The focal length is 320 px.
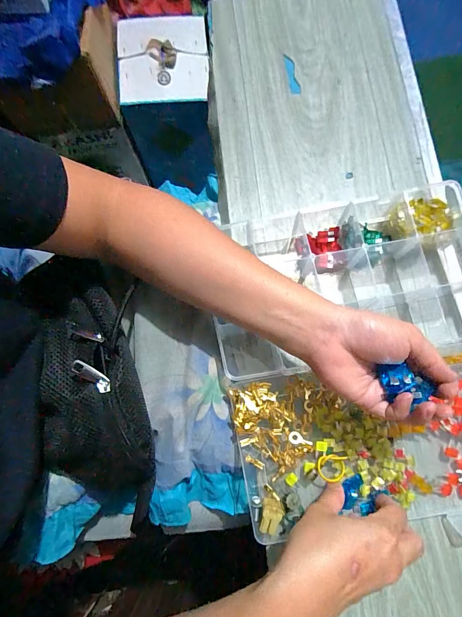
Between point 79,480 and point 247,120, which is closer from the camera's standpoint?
point 79,480

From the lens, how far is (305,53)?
18.72 inches

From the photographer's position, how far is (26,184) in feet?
0.867

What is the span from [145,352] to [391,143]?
15.88 inches

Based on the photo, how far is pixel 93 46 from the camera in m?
0.804

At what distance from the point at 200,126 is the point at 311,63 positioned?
0.553 metres

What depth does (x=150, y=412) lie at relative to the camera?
1.071 feet

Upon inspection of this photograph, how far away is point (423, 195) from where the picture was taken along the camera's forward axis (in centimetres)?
36.5

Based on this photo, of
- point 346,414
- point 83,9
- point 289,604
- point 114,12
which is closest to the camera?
point 289,604

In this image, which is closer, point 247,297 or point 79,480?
point 247,297

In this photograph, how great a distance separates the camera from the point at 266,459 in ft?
1.027

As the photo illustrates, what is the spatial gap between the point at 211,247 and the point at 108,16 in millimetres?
918

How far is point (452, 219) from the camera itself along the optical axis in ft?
1.198

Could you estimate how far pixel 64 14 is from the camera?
729 millimetres

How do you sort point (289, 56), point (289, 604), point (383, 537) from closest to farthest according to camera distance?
point (289, 604), point (383, 537), point (289, 56)

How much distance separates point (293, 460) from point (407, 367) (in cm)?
14.3

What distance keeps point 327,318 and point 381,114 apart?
0.342 metres

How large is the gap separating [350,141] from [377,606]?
0.528 m

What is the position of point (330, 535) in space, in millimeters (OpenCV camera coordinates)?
(75, 172, 226)

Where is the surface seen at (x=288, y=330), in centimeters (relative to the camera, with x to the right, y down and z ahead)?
(4.8, 2.1, 27.0)

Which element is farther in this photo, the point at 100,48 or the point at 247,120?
the point at 100,48

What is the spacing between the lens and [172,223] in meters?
0.293

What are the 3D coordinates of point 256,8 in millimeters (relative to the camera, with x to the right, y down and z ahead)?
(35, -416, 496)
